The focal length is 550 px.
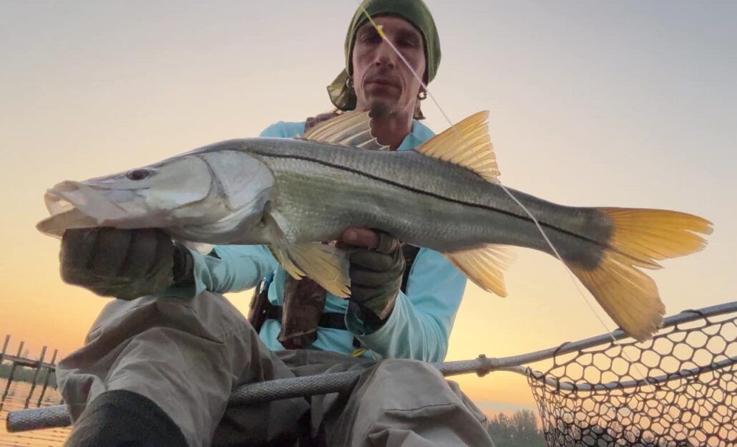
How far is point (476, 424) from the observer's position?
78.7 inches

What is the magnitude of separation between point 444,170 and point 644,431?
88.1 inches

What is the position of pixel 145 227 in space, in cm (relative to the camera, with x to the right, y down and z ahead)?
(-84, 1, 208)

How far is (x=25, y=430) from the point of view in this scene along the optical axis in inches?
99.4

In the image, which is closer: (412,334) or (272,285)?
(412,334)

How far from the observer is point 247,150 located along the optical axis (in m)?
2.33

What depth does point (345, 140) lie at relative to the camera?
8.45ft

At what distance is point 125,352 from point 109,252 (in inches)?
16.5

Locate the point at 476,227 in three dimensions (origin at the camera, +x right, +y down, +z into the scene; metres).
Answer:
(0.50, 0.02, 2.59)

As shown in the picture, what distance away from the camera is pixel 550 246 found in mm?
2627

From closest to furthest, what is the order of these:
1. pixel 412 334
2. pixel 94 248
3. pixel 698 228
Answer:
pixel 94 248 < pixel 698 228 < pixel 412 334

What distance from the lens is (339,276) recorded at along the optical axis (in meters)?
2.38

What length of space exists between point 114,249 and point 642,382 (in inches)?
125

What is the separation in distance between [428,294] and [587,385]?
1228 millimetres

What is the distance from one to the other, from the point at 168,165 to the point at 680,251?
2.21 meters

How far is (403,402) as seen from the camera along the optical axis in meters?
2.07

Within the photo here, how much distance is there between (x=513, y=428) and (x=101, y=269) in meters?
3.68

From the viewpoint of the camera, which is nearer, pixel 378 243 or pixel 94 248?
pixel 94 248

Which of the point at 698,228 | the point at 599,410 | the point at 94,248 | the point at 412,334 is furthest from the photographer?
the point at 599,410

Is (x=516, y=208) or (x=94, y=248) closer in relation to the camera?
(x=94, y=248)

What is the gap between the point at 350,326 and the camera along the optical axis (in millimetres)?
2848

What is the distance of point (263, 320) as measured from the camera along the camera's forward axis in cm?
356

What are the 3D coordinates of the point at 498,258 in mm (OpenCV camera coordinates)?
(621, 166, 2646)
